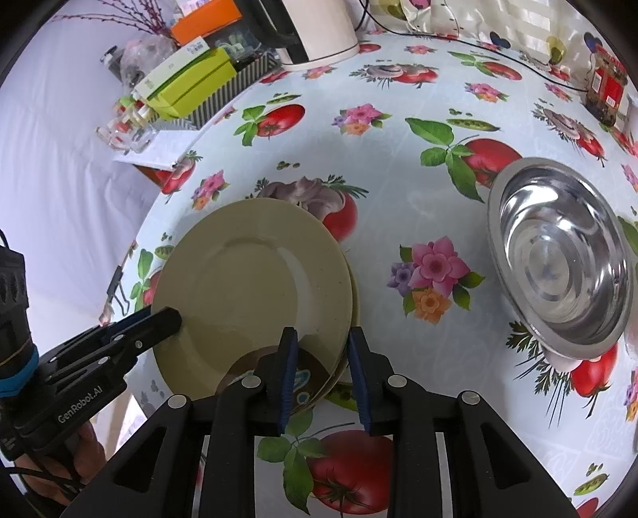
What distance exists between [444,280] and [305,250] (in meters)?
0.087

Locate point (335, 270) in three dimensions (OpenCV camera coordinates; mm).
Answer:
(9, 0, 128)

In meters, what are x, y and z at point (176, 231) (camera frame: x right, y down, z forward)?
(-0.162, -0.045, 0.245)

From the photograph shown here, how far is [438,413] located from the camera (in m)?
0.062

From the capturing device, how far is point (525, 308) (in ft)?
0.269

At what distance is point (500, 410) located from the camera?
3.84 inches

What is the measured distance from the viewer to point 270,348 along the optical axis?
0.441 ft

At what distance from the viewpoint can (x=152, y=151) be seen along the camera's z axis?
1.320ft

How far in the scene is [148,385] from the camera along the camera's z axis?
0.607ft

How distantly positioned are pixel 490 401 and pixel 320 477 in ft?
0.378

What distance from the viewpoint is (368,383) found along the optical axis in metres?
0.076

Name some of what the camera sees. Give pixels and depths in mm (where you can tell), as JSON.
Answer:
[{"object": "jar", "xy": [605, 88]}, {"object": "beige top plate", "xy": [247, 279], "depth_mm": 154}, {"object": "steel bowl", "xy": [558, 259]}]

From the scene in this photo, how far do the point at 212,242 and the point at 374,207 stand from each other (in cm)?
12.1

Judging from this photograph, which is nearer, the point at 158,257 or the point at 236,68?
the point at 158,257

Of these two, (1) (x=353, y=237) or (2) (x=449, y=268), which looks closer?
(2) (x=449, y=268)

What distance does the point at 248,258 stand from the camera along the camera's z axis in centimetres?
15.8

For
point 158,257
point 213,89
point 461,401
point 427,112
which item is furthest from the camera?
point 213,89

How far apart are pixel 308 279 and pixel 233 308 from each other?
55 millimetres
